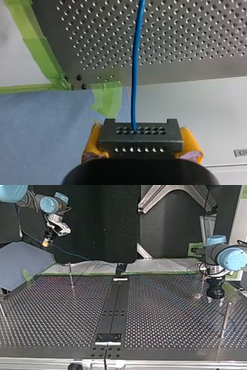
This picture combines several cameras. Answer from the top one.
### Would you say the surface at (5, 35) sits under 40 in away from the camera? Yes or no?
yes

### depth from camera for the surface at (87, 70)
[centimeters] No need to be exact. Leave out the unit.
50

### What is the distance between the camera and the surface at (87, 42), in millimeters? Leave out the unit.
442

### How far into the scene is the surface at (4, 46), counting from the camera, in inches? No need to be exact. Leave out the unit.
18

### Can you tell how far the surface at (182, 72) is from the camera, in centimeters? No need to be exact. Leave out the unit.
50

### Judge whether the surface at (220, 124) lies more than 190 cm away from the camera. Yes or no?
no

